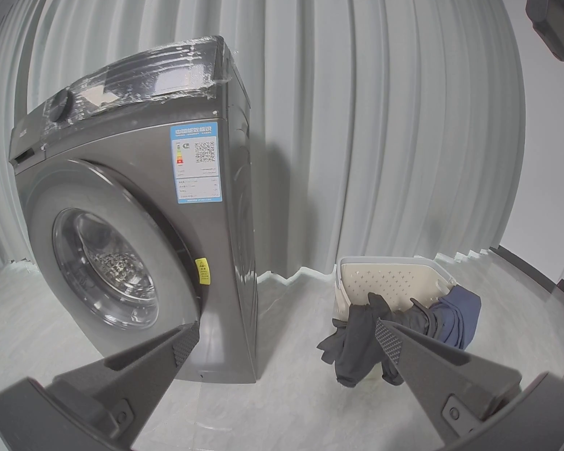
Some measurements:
At what distance from the camera does the surface at (209, 105) appear? -> 0.210 m.
What is the true 3D distance from the surface at (336, 297) to the surface at (349, 159)? -> 0.618 m.
Please give distance of the surface at (168, 323) from the surface at (209, 105). -> 0.377 m.
Distance from the surface at (337, 61) to the surface at (369, 114)? -> 0.277 m.
hey which is further back, the surface at (337, 61) or the surface at (369, 114) -> The surface at (369, 114).
camera to the surface at (336, 297) distance pls -> 0.491 m.
